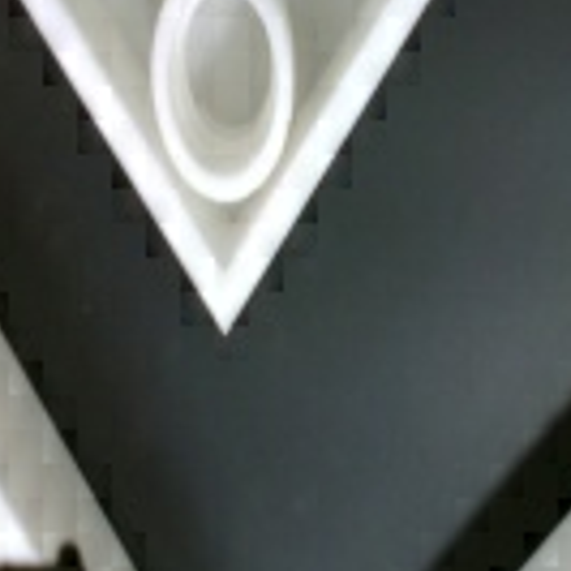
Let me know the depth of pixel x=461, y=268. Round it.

about 19 centimetres

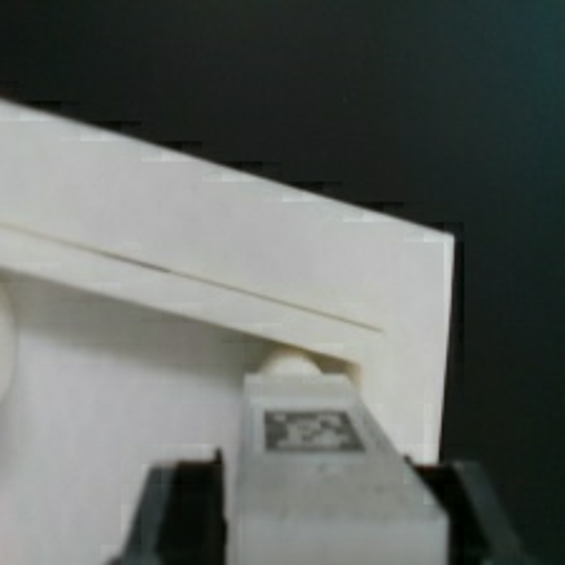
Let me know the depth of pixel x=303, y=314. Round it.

about 12 centimetres

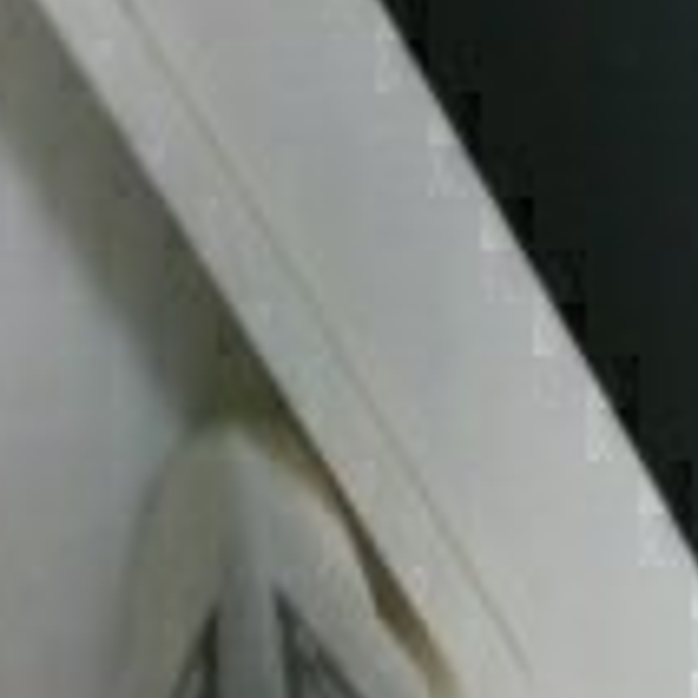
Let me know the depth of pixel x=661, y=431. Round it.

about 16 centimetres

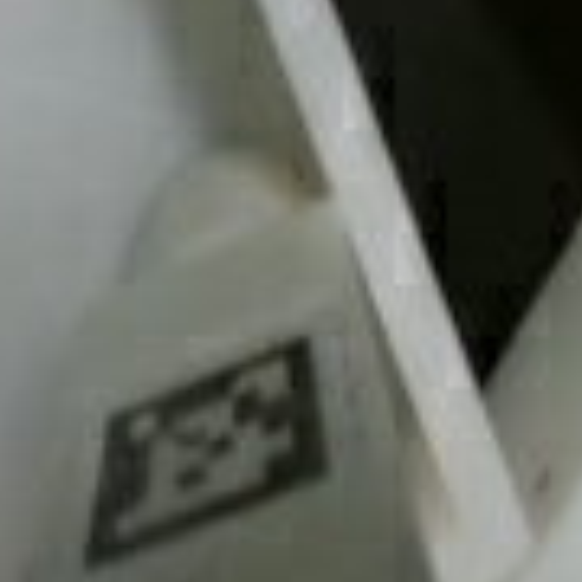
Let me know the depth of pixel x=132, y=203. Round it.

about 14 centimetres

